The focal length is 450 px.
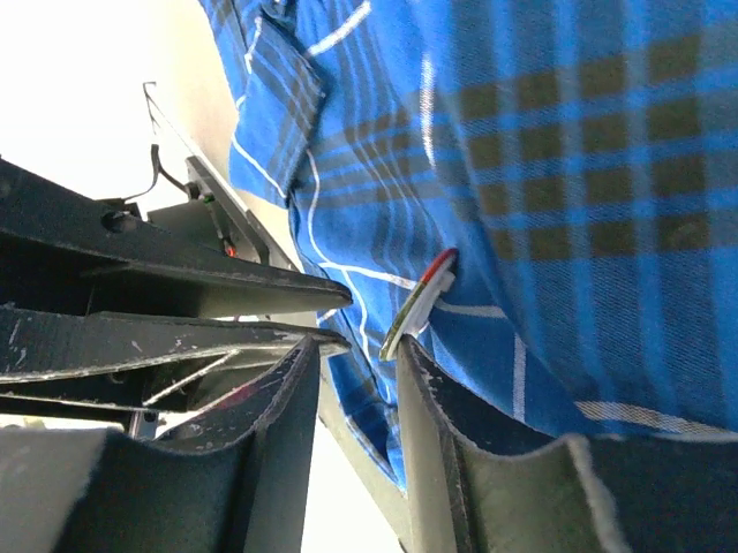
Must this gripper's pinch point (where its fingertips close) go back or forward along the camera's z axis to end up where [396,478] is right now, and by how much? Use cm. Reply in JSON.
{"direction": "forward", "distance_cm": 7.9}

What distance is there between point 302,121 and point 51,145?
535mm

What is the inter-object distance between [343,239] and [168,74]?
376 mm

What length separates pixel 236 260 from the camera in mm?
155

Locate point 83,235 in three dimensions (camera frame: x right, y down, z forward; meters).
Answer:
(-0.087, -0.014, 0.137)

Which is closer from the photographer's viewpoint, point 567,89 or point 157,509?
point 157,509

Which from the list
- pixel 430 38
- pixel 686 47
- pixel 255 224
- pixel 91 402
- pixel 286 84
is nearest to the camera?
pixel 686 47

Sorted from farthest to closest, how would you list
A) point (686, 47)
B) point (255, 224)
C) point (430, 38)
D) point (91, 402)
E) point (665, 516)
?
point (255, 224), point (91, 402), point (430, 38), point (686, 47), point (665, 516)

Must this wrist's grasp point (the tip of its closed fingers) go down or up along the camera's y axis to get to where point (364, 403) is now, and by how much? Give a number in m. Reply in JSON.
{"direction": "down", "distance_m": 0.049}

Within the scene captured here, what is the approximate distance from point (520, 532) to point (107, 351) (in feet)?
0.402

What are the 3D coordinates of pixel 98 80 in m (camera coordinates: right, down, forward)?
(-0.339, -0.251, 0.560)

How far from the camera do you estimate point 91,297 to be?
15.2 centimetres

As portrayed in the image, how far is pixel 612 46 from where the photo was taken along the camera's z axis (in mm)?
70

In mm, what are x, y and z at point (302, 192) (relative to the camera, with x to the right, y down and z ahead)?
(-34, -45, 233)

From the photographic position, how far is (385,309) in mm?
204

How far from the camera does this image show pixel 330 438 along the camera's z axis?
1.175 ft

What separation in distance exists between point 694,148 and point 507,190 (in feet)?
0.098

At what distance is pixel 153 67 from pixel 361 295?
1.498 feet

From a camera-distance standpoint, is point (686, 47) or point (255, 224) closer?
point (686, 47)

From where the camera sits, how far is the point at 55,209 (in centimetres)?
13.5

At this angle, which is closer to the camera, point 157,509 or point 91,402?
point 157,509

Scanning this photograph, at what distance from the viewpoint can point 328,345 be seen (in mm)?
154

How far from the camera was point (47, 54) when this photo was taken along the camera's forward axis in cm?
51.6

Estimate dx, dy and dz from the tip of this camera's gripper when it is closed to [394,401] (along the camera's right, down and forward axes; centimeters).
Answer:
(1.7, 4.3, 8.5)

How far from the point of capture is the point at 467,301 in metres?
0.136

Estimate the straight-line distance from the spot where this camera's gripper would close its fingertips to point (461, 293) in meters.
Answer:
0.038

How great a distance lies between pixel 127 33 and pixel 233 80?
0.383 meters
